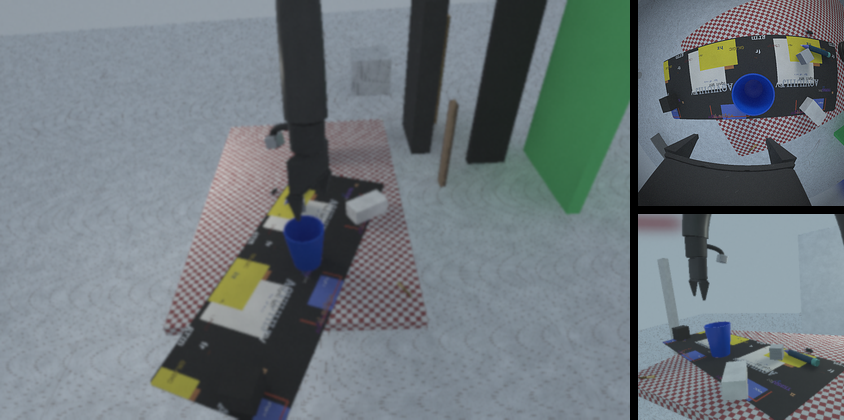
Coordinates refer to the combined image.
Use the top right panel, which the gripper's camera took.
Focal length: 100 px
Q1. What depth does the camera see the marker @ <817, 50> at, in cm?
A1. around 20.9 centimetres

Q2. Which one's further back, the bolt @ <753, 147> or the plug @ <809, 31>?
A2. the bolt

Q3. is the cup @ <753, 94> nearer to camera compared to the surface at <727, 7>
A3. yes

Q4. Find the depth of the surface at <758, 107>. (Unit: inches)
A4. around 9.0 inches

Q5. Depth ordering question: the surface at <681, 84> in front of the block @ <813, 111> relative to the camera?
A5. no

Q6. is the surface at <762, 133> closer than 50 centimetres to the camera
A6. yes

